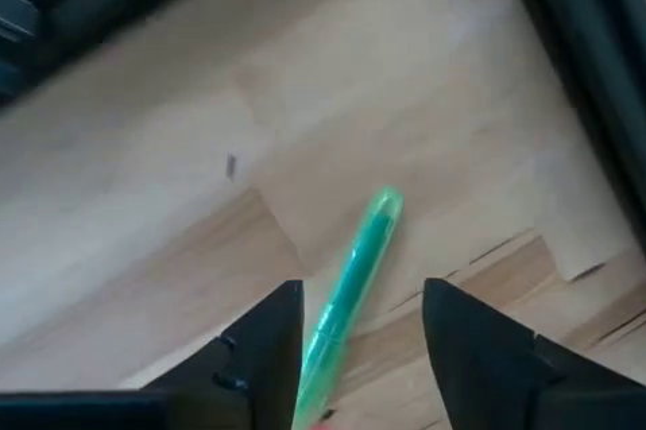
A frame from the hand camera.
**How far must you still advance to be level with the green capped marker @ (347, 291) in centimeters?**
Approx. 3 cm

